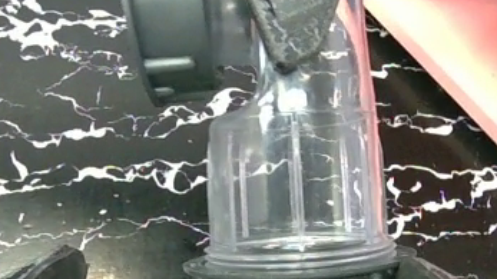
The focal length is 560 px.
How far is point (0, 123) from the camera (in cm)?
40.4
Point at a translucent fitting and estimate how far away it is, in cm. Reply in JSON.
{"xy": [295, 162], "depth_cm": 14.8}
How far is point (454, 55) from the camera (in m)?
0.478
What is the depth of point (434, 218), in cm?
43.9
